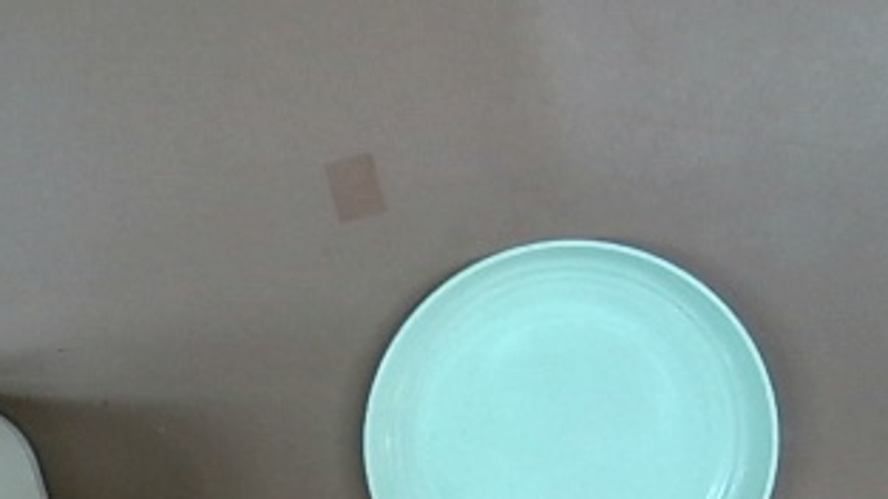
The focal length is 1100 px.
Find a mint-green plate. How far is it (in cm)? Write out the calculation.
Pixel: (568, 412)
Edge pixels: (364, 440), (775, 440)
Apparent size = 775 − 364 = 411 px
Real size ≈ 19.9 cm
Depth = focal length × real size / apparent size = 1100 × 19.9 / 411 = 53.3 cm
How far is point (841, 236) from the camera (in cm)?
53.2
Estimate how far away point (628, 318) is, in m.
0.535
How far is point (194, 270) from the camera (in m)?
0.550
